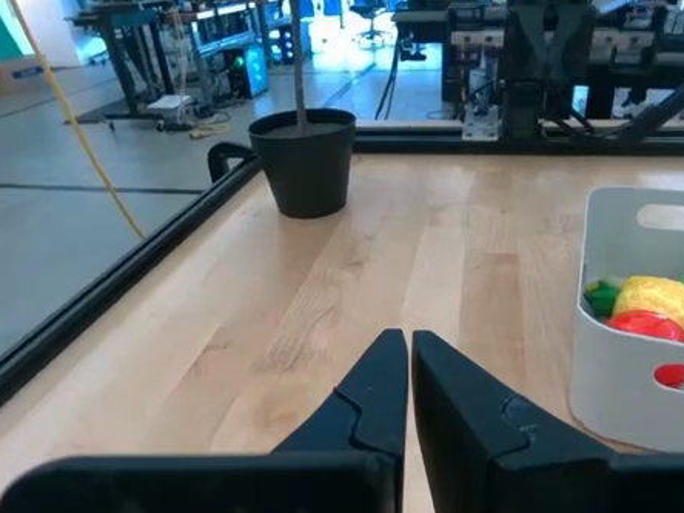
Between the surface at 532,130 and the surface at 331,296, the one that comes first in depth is the surface at 331,296.
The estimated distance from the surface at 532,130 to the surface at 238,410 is 57cm.
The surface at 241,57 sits 503cm from the camera.
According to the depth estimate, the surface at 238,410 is 32cm from the camera.
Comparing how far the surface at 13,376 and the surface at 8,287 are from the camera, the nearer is the surface at 13,376.
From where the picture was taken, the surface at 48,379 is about 37cm away.
